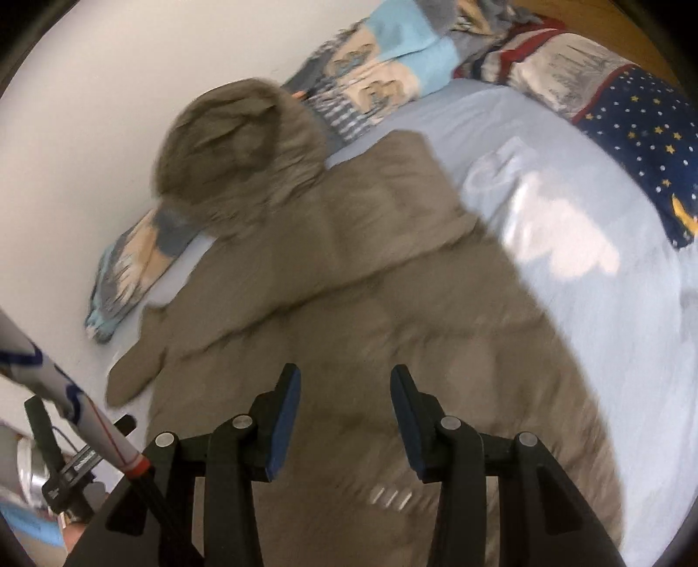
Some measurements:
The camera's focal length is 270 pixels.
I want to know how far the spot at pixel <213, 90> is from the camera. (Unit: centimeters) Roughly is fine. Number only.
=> 24
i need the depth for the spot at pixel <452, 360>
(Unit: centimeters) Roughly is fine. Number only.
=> 16
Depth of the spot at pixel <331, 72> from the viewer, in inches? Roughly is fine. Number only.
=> 17
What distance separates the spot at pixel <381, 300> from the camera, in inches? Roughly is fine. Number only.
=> 8
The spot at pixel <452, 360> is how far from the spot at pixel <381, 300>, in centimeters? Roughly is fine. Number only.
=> 8
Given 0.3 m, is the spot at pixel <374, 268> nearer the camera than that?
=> yep
